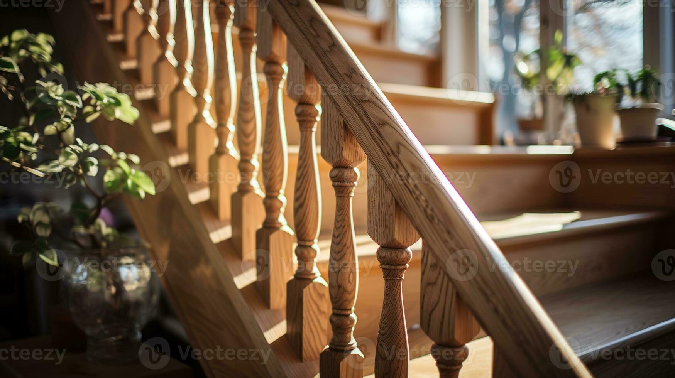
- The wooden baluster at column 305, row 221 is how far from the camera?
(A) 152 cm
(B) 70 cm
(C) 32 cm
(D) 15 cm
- (A) 152 cm
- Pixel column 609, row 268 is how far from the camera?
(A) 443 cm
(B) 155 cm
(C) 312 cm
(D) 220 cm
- (D) 220 cm
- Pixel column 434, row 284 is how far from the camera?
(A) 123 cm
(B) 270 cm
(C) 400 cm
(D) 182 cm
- (A) 123 cm
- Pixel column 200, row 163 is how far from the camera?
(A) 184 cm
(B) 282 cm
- (A) 184 cm
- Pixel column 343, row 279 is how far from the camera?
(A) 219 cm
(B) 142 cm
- (B) 142 cm
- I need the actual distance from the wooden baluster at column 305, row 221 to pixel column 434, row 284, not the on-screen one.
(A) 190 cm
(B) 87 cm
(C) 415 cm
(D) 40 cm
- (D) 40 cm
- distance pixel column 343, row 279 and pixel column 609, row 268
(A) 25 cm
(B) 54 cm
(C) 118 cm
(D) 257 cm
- (C) 118 cm
